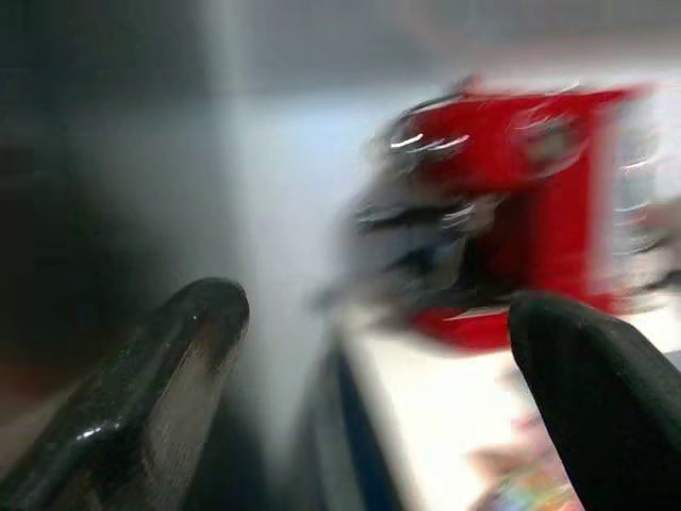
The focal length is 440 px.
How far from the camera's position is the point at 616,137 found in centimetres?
47.2

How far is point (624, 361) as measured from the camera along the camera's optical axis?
6.7 cm

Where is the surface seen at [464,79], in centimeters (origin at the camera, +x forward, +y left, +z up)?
(64.2, -17.8, 26.1)

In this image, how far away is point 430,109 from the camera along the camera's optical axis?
1.652ft

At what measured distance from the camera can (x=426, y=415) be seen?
0.375 meters

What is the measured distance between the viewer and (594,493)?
0.239 feet

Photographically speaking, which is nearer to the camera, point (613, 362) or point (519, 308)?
point (613, 362)

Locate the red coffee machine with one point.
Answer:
(511, 202)

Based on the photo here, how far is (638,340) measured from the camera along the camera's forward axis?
0.235 ft

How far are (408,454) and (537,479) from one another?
0.099m

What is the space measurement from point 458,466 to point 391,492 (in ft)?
0.177

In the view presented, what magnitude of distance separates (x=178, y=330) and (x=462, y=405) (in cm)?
36.4

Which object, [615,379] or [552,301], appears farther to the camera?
[552,301]

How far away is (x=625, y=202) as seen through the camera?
1.623ft

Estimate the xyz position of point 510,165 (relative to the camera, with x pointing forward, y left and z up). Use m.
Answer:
(0.454, -0.174, 0.094)

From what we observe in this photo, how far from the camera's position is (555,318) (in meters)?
0.083

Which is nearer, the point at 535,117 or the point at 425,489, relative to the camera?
the point at 425,489

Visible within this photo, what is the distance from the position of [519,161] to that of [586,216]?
0.348 ft
